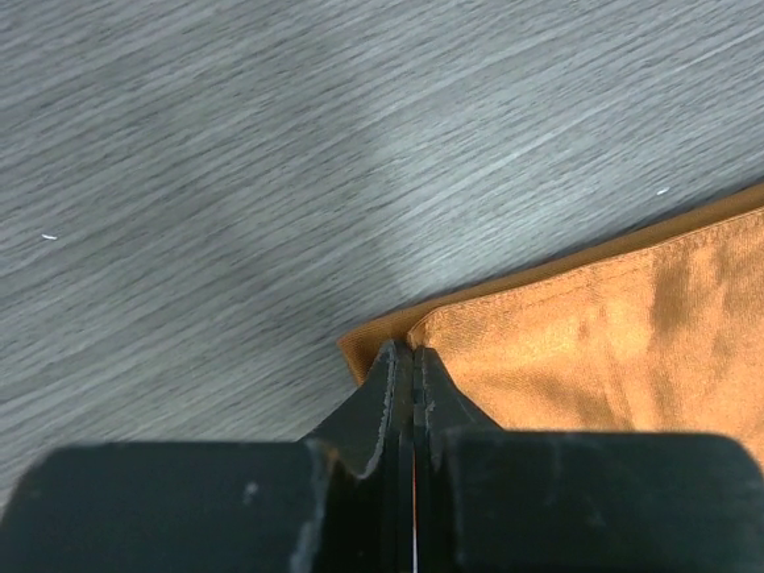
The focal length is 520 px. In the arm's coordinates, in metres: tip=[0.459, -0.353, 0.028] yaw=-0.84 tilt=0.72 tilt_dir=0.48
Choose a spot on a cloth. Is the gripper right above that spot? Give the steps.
Cloth: pixel (698, 322)
Spot straight below the gripper: (406, 349)
Error right in the image ≈ 0.103 m
Error up in the image ≈ 0.003 m
Image right, in the arm's axes = (cos(yaw), sin(yaw)) = (cos(-0.84), sin(-0.84)) = (0.667, -0.745)
Image up, in the arm's axes = (-sin(yaw), cos(yaw)) = (0.745, 0.667)
Move = error right × image right + error up × image up = 0.103 × (0.667, -0.745) + 0.003 × (0.745, 0.667) = (0.071, -0.075) m
Goal = tip + move = (0.459, -0.353) + (0.071, -0.075) = (0.530, -0.428) m
Distance to move = √(0.071² + (-0.075)²) = 0.103 m
Lined up (within 0.02 m)? 0.103 ≥ 0.02, so no
